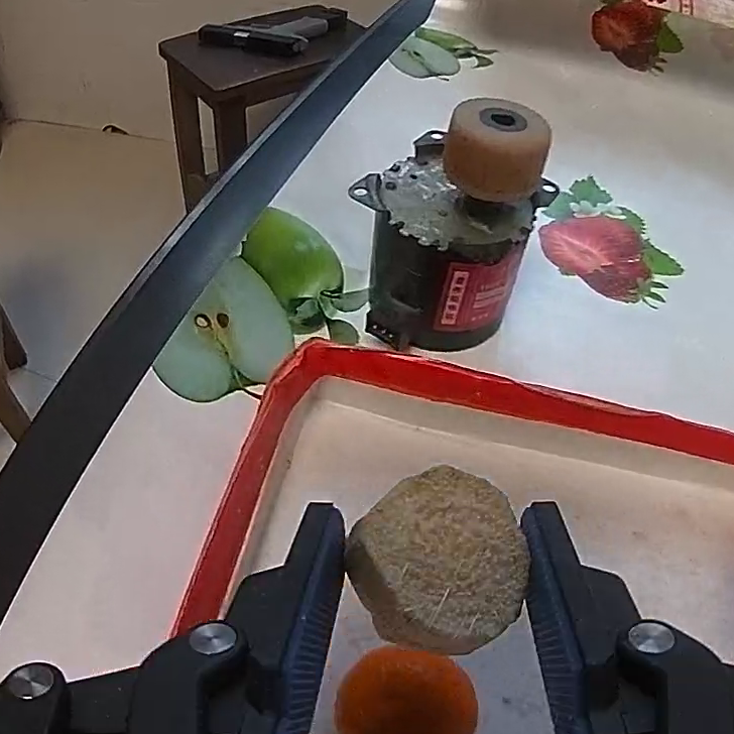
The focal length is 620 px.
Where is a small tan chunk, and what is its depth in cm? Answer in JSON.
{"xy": [436, 557], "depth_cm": 10.2}
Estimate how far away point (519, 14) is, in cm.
41.9
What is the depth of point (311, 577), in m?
0.096
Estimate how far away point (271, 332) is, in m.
0.223
